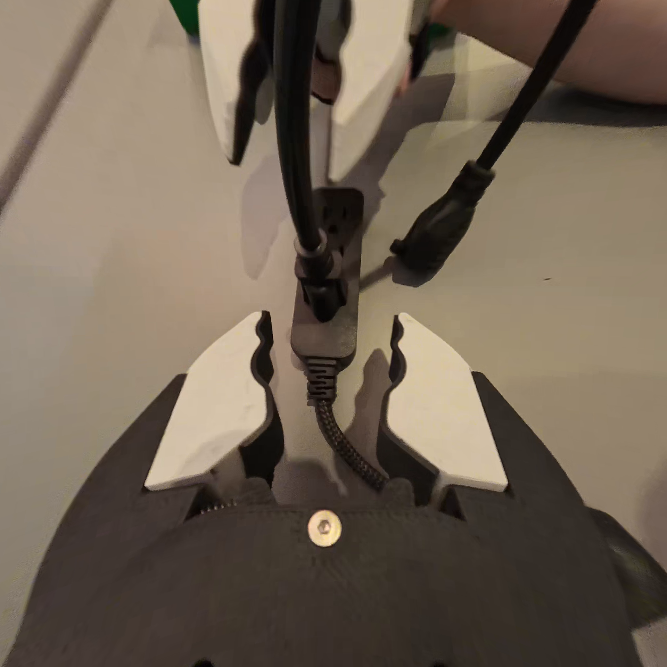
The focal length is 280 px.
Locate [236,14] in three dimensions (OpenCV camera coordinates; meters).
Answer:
(-0.037, -0.122, 0.107)

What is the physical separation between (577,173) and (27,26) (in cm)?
56.0

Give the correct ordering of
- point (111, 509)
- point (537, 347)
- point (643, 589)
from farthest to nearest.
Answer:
point (537, 347), point (643, 589), point (111, 509)

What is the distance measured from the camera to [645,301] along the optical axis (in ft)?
0.598

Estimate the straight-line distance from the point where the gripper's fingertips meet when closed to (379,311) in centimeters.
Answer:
5.5

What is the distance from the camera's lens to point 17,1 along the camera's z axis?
12.36 inches

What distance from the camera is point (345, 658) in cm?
3.7

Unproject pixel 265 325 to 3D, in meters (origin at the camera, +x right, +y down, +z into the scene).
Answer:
(-0.029, -0.003, 0.117)

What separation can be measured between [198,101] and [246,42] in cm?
19.8

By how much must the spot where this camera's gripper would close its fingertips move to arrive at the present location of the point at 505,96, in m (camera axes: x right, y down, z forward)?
(0.148, -0.195, 0.096)

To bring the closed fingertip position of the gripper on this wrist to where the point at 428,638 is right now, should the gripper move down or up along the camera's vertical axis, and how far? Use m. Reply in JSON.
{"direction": "down", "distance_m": 0.051}

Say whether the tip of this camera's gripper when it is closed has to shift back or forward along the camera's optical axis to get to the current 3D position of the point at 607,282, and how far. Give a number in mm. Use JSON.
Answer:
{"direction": "forward", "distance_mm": 43}

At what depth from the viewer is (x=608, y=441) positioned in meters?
0.159

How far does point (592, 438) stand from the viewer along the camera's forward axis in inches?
6.30

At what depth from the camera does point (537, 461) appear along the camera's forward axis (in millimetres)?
64

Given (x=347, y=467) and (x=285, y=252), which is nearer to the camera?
(x=347, y=467)

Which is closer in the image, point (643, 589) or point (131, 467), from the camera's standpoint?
point (131, 467)

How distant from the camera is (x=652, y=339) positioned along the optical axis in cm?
17.5

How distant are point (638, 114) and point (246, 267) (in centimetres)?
33.8

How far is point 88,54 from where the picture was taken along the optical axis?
11.09 inches

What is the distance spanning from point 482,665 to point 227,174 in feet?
0.919

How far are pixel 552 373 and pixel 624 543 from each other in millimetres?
88

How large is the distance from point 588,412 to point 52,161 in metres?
0.444

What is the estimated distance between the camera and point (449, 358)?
0.097 meters

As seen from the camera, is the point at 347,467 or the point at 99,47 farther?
the point at 99,47

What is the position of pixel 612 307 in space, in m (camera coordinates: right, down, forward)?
(0.182, -0.017, 0.182)

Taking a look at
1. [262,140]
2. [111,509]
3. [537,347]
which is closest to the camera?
[111,509]
